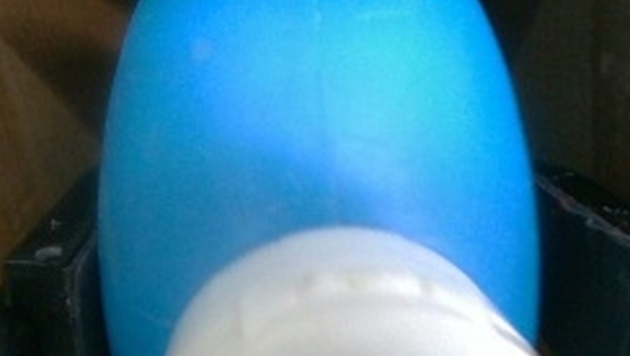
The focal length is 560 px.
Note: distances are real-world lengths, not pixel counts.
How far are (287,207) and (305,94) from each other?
0.044 ft

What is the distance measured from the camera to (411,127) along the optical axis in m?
0.07

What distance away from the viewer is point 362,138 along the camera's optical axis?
0.07 m

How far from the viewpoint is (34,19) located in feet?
0.33

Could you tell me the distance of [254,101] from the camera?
0.07m

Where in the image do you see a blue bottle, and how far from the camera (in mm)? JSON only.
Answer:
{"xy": [313, 104], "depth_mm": 66}

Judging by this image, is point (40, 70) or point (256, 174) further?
point (40, 70)

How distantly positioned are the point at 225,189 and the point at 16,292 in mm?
29

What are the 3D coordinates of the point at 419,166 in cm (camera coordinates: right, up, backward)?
(1.2, 0.1, -6.8)

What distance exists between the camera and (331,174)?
6.5 centimetres

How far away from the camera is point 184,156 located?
0.220ft

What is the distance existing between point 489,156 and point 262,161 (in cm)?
2.9

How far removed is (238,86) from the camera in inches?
2.60

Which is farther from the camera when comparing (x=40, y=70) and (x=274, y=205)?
(x=40, y=70)

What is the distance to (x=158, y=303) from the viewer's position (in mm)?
69

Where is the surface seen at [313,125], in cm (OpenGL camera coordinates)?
(0.0, 0.6, -6.5)
